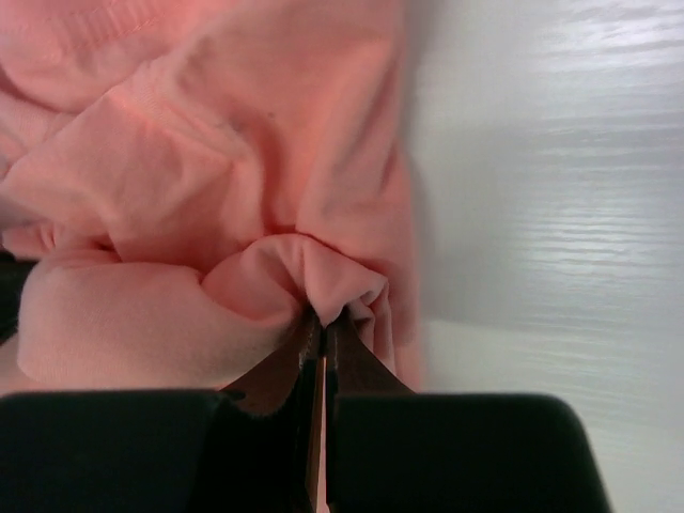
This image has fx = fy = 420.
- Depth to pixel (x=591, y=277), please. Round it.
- 0.13 m.
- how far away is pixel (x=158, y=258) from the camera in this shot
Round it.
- 0.15 m.
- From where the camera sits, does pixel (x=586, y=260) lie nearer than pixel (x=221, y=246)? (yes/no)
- Yes.
